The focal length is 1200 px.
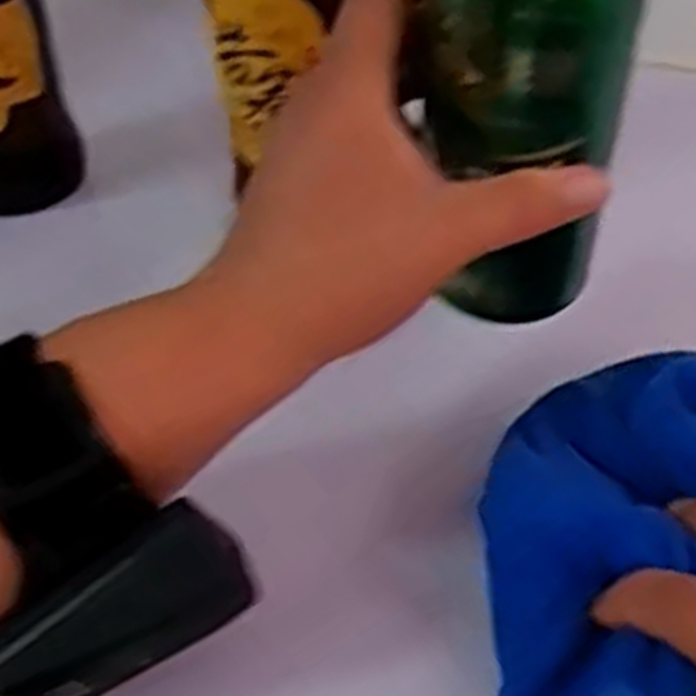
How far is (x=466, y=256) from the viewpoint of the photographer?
34.9cm

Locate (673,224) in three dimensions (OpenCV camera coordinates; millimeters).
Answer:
(145, -55, 522)

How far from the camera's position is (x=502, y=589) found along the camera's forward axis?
0.358m

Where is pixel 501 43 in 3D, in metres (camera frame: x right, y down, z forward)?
(0.043, -0.085, 0.331)

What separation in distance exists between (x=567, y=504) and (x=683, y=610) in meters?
0.056

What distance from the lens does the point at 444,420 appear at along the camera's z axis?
446mm

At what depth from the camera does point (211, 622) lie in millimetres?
345

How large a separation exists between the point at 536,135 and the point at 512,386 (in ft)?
0.392

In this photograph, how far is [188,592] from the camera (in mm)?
342

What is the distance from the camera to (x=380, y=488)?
0.433 metres

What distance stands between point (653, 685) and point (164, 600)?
135mm

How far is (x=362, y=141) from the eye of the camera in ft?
1.131

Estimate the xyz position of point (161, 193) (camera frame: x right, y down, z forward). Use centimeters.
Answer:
(-9.4, -8.0, 63.1)

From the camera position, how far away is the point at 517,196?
0.356 metres

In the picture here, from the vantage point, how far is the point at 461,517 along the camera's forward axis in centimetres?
41.1
